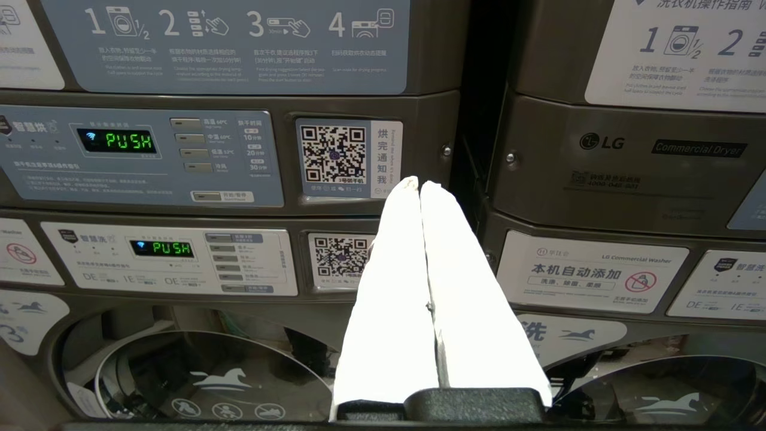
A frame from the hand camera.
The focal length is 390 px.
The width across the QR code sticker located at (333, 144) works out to 6.2 centimeters.
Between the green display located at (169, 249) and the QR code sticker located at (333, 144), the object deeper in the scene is the green display.
